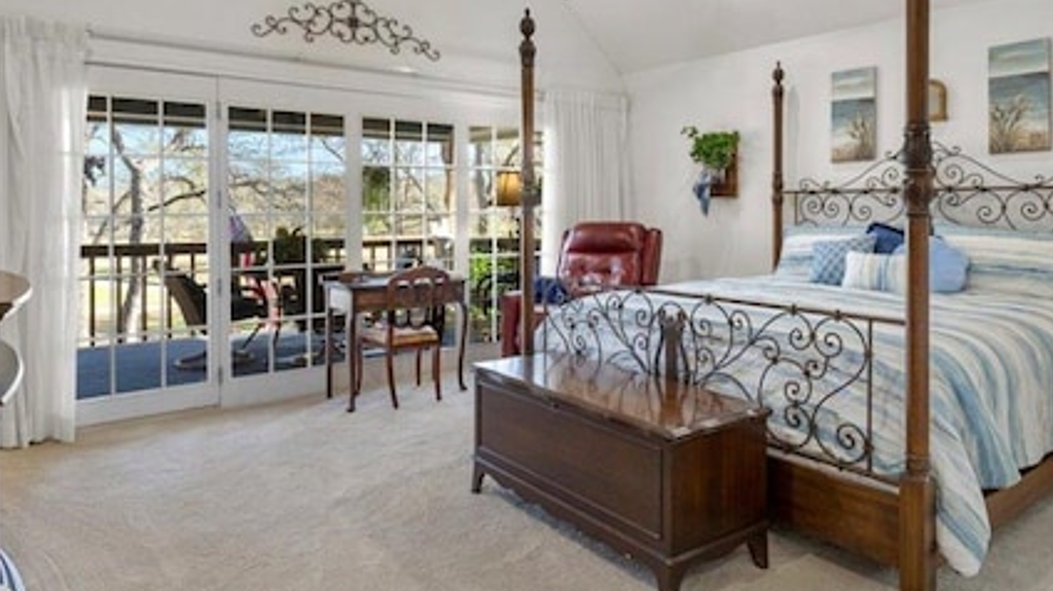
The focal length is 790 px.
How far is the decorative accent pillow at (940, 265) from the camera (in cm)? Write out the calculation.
Edge pixels: (891, 265), (970, 265)
True span ≈ 40.2 cm
Apparent span = 970 − 891 = 79 px
Distance = focal length × true span / apparent span = 790 × 40.2 / 79 = 402.0 cm
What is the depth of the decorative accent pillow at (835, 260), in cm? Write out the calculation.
Edge pixels: (811, 252), (874, 252)
True span ≈ 36.2 cm
Apparent span = 874 − 811 = 63 px
Distance = focal length × true span / apparent span = 790 × 36.2 / 63 = 453.9 cm
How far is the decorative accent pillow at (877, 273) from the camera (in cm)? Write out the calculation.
Edge pixels: (844, 267), (906, 274)
True span ≈ 33.1 cm
Apparent span = √((906 − 844)² + (274 − 267)²) = 62 px
Distance = focal length × true span / apparent span = 790 × 33.1 / 62 = 421.8 cm
